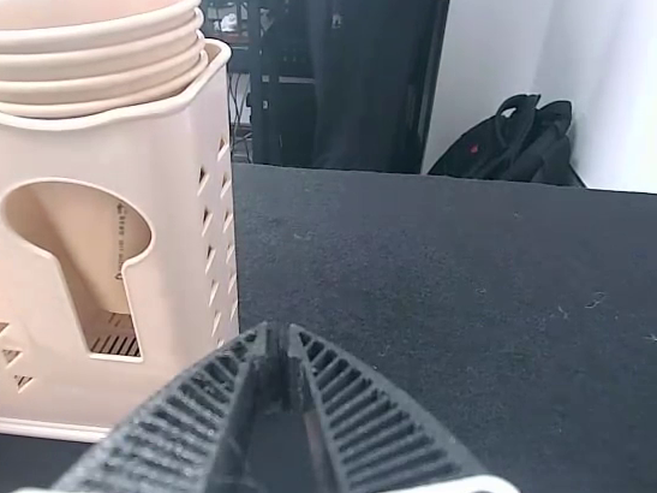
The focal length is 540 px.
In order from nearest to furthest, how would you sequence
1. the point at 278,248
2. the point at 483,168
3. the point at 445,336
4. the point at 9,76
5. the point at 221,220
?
1. the point at 9,76
2. the point at 221,220
3. the point at 445,336
4. the point at 278,248
5. the point at 483,168

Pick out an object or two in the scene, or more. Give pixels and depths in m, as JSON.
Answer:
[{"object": "black backpack", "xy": [513, 142], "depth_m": 1.449}, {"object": "basket", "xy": [82, 263], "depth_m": 0.201}]

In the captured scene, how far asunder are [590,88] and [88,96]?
1.46 meters

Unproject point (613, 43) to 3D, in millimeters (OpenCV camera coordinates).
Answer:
(655, -467, 1278)

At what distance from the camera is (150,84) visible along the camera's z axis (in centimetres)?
16.3

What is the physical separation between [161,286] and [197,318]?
0.076ft

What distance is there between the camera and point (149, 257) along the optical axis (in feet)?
0.61

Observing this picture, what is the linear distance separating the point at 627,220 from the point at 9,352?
40.1cm

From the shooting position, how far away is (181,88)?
0.17 meters

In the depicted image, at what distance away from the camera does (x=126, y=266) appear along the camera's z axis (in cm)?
18.7

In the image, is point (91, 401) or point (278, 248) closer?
point (91, 401)

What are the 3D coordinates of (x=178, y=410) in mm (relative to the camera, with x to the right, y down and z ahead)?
(-27, 30, 99)

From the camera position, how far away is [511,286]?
33.9cm

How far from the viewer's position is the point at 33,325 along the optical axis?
209mm

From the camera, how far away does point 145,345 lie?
8.31 inches

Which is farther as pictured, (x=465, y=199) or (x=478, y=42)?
(x=478, y=42)

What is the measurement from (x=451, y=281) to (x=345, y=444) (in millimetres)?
260

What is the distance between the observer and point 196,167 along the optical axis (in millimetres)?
177
